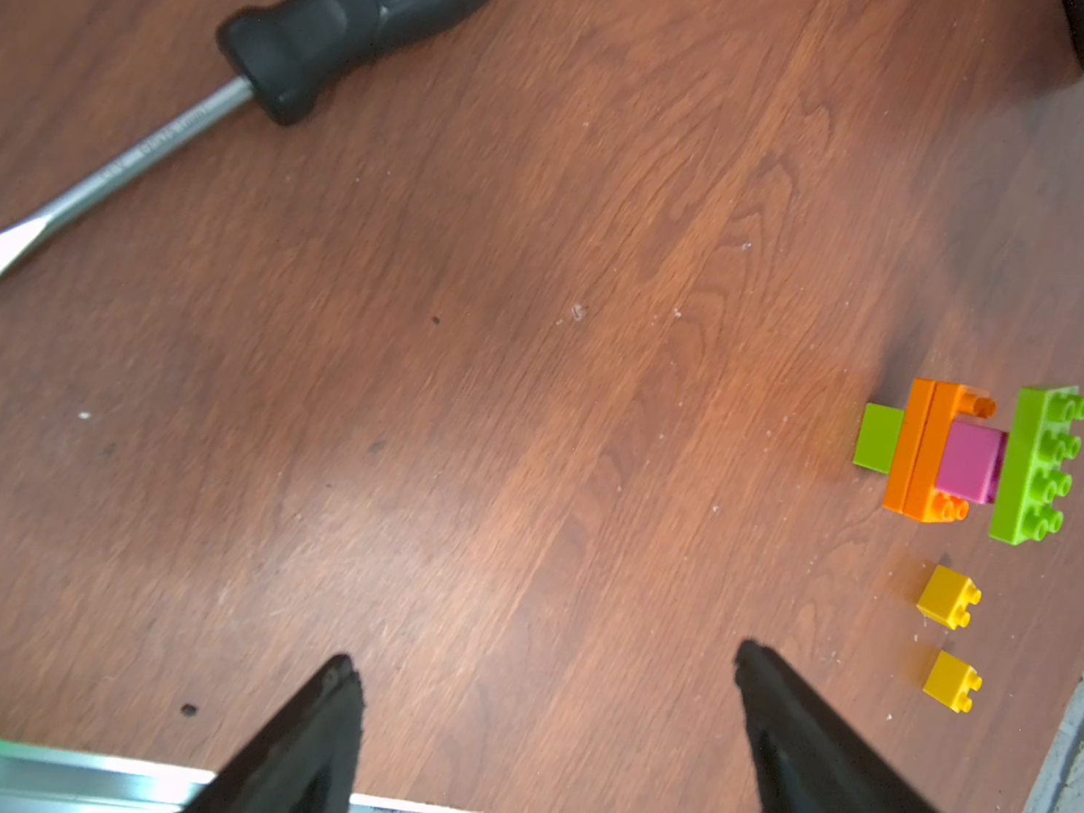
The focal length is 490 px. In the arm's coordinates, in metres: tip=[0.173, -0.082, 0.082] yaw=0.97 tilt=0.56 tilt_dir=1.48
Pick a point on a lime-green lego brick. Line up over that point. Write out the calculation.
Lime-green lego brick: at (1042, 442)
Where the gripper would land: (441, 503)
Gap right in the picture ≈ 0.257 m
Gap up in the picture ≈ -0.001 m
Picture right, in the arm's axes = (cos(yaw), sin(yaw)) = (cos(0.97), sin(0.97)) = (0.565, 0.825)
Picture up, in the arm's axes = (-sin(yaw), cos(yaw)) = (-0.825, 0.565)
Move = gap right × picture right + gap up × picture up = 0.257 × (0.565, 0.825) + (-0.001) × (-0.825, 0.565) = (0.146, 0.211) m
Target = tip + move = (0.173, -0.082) + (0.146, 0.211) = (0.319, 0.129) m
Distance to move = √(0.146² + 0.211²) = 0.257 m
Lined up before the move (within 0.02 m)? 0.257 ≥ 0.02, so no
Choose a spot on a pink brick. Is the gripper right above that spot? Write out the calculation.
Pink brick: at (973, 454)
Where the gripper would land: (441, 503)
Gap right in the picture ≈ 0.241 m
Gap up in the picture ≈ -0.010 m, ignoring height (the point only appears above the landing spot because of the viewpoint)
Picture right, in the arm's axes = (cos(yaw), sin(yaw)) = (cos(0.97), sin(0.97)) = (0.565, 0.825)
Picture up, in the arm's axes = (-sin(yaw), cos(yaw)) = (-0.825, 0.565)
Move = gap right × picture right + gap up × picture up = 0.241 × (0.565, 0.825) + (-0.010) × (-0.825, 0.565) = (0.144, 0.193) m
Target = tip + move = (0.173, -0.082) + (0.144, 0.193) = (0.317, 0.111) m
Distance to move = √(0.144² + 0.193²) = 0.241 m
Lined up (within 0.02 m)? 0.241 ≥ 0.02, so no
